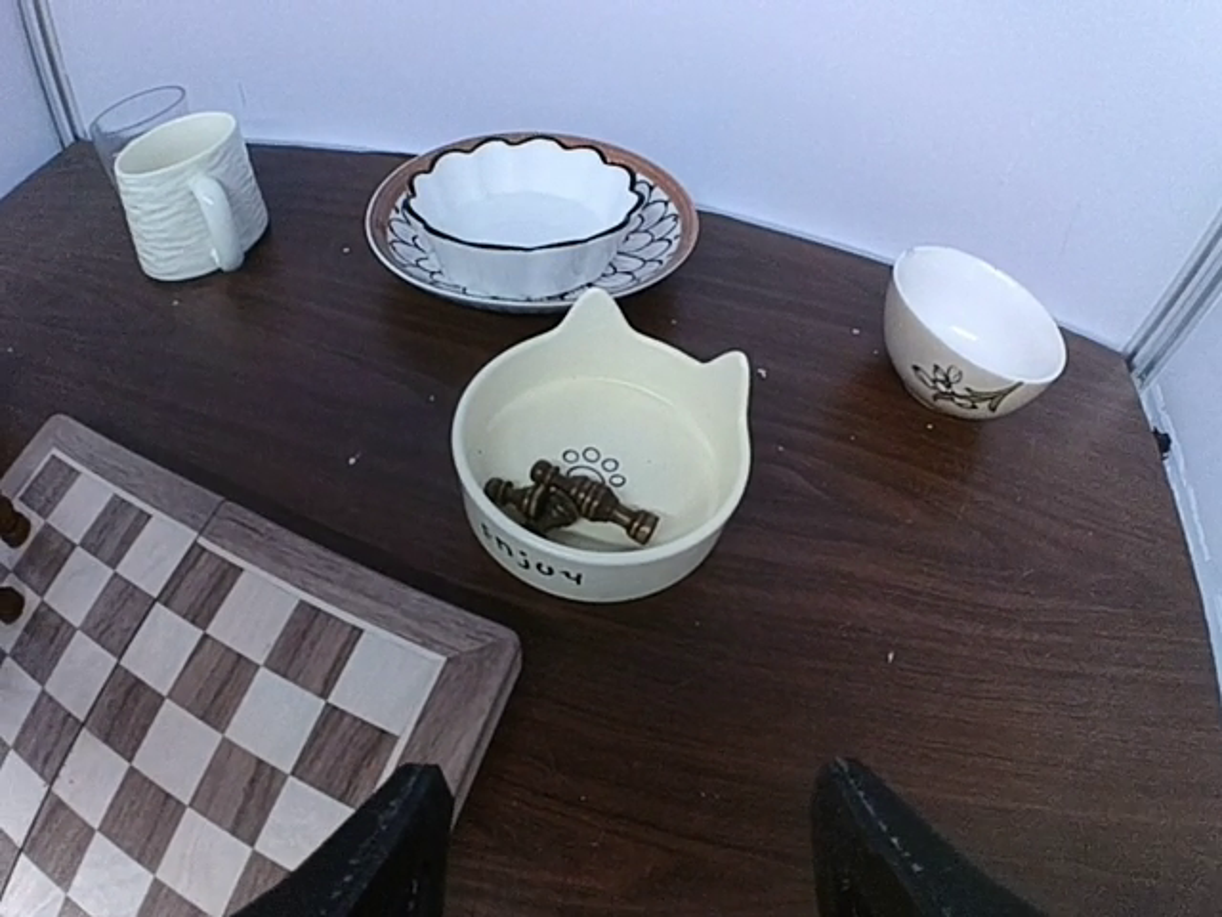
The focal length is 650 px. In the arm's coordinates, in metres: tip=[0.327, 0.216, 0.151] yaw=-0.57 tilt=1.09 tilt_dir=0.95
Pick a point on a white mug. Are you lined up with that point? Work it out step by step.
White mug: at (184, 176)
Spot straight below the gripper: (594, 854)
Gap right in the picture: about -0.265 m
Gap up in the picture: about 0.312 m
Picture right, in the arm's axes = (cos(yaw), sin(yaw)) = (cos(-0.57), sin(-0.57)) = (0.842, -0.540)
Picture up, in the arm's axes = (-sin(yaw), cos(yaw)) = (0.540, 0.842)
Move = gap right * picture right + gap up * picture up = -0.265 * (0.842, -0.540) + 0.312 * (0.540, 0.842) = (-0.055, 0.406) m
Target = tip + move = (0.327, 0.216) + (-0.055, 0.406) = (0.272, 0.622) m
Length of the move = sqrt((-0.055)^2 + 0.406^2) = 0.410 m
Lined up (within 0.02 m)? 0.410 >= 0.02, so no
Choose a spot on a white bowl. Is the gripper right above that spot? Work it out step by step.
White bowl: at (592, 396)
Spot straight below the gripper: (594, 854)
Gap right in the picture: about -0.005 m
Gap up in the picture: about 0.207 m
Picture right, in the arm's axes = (cos(yaw), sin(yaw)) = (cos(-0.57), sin(-0.57)) = (0.842, -0.540)
Picture up, in the arm's axes = (-sin(yaw), cos(yaw)) = (0.540, 0.842)
Move = gap right * picture right + gap up * picture up = -0.005 * (0.842, -0.540) + 0.207 * (0.540, 0.842) = (0.108, 0.177) m
Target = tip + move = (0.327, 0.216) + (0.108, 0.177) = (0.435, 0.393) m
Length of the move = sqrt(0.108^2 + 0.177^2) = 0.207 m
Lined up (within 0.02 m)? 0.207 >= 0.02, so no
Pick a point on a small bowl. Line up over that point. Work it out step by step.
Small bowl: at (990, 344)
Spot straight below the gripper: (594, 854)
Gap right in the picture: about 0.246 m
Gap up in the picture: about 0.267 m
Picture right, in the arm's axes = (cos(yaw), sin(yaw)) = (cos(-0.57), sin(-0.57)) = (0.842, -0.540)
Picture up, in the arm's axes = (-sin(yaw), cos(yaw)) = (0.540, 0.842)
Move = gap right * picture right + gap up * picture up = 0.246 * (0.842, -0.540) + 0.267 * (0.540, 0.842) = (0.351, 0.092) m
Target = tip + move = (0.327, 0.216) + (0.351, 0.092) = (0.678, 0.308) m
Length of the move = sqrt(0.351^2 + 0.092^2) = 0.363 m
Lined up to begin with (within 0.02 m)? 0.363 >= 0.02, so no
